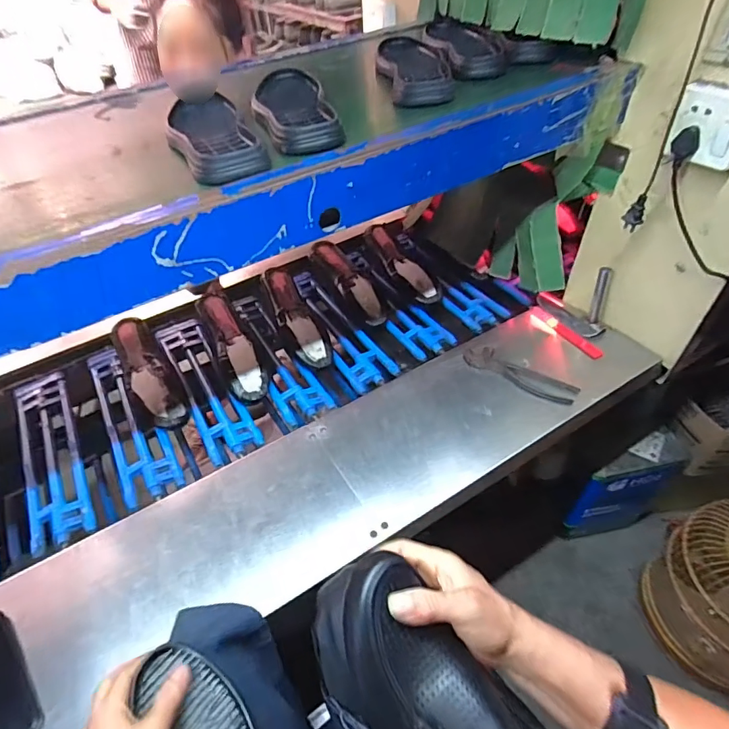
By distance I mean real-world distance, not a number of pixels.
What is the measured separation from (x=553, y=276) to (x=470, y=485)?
1.564 ft

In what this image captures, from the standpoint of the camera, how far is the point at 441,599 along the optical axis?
1.191 ft

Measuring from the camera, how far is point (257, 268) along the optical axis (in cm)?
118.5

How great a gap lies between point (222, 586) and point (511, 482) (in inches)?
41.98

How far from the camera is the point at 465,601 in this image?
36.2 centimetres

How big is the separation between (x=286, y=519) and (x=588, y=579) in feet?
3.57

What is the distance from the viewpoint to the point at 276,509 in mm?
688

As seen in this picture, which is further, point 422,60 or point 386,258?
point 386,258

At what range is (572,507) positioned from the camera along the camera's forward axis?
1.34 meters

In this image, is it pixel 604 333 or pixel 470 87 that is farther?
pixel 604 333

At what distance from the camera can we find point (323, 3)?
1403 mm

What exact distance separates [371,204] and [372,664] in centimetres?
46.5

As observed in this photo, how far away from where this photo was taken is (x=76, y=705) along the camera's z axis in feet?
1.68

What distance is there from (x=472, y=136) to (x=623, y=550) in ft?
5.22

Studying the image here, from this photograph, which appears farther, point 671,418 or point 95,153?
point 671,418

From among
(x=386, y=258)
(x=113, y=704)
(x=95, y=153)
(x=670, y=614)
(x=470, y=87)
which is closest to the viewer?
(x=113, y=704)

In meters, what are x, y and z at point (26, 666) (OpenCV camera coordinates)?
(-0.403, 0.359, 0.539)

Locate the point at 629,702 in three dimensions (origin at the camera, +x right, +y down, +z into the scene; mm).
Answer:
(195, 250, 350)

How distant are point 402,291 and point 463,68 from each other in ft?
1.47

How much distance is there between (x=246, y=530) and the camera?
0.67 metres

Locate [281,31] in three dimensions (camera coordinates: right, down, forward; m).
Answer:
(-0.413, -1.640, 2.282)

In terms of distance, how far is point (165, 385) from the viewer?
0.82 meters

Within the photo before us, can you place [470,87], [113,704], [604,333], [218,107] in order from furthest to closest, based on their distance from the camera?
[604,333] > [470,87] > [218,107] > [113,704]
